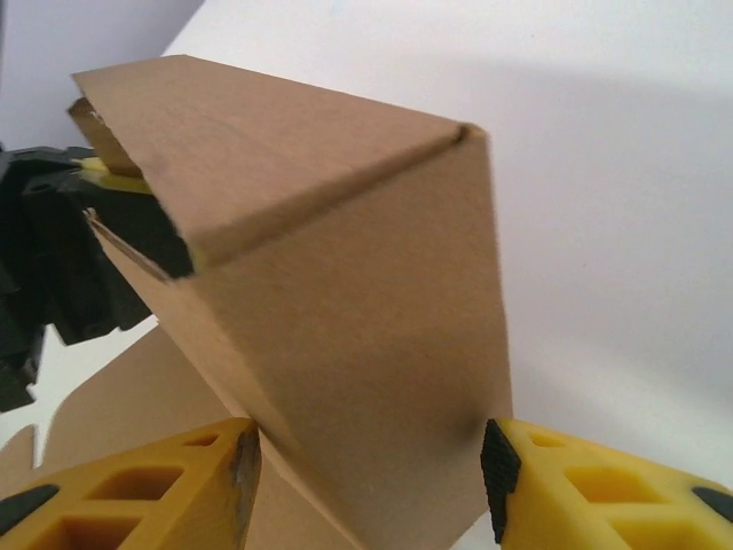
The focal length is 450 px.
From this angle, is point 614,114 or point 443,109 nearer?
point 614,114

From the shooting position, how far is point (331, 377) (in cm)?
6.8

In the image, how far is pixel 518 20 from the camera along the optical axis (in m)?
0.323

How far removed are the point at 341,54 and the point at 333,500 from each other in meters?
0.402

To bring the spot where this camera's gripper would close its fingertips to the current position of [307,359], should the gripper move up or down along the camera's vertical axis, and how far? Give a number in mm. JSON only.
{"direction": "up", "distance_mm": 24}

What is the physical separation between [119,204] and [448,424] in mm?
130

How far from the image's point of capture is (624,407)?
20.1 cm

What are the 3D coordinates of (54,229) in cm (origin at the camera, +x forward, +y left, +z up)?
(15.2, 10.8, 1.5)

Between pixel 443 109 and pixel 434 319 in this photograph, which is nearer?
pixel 434 319

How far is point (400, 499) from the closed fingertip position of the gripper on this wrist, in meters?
0.013

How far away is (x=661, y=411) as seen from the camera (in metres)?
0.194

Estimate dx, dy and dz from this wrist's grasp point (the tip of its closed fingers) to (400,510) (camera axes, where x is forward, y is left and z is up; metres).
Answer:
(0.004, -0.006, -0.016)

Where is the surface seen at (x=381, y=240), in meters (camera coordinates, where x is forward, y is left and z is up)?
(0.062, -0.002, 0.005)

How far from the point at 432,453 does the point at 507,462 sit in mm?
19

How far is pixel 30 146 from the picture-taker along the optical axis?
56.6 centimetres

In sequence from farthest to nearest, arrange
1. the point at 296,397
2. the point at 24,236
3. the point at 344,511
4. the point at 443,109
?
the point at 443,109, the point at 24,236, the point at 344,511, the point at 296,397

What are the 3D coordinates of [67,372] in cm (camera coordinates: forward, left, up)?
(40.1, 27.4, -9.0)

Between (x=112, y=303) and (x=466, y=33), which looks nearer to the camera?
(x=112, y=303)

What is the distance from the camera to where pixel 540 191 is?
26.2cm

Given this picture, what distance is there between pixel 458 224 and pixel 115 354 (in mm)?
394

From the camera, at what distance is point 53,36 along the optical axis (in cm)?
53.5

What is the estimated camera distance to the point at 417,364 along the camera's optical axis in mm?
78

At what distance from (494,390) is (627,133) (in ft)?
0.727

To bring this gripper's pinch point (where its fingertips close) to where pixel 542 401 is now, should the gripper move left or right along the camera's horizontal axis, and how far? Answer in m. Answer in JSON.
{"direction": "right", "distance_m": 0.083}

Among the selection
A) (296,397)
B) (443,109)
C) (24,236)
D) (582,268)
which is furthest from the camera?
(443,109)

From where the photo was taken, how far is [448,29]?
35.3 cm

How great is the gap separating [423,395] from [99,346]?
0.403 meters
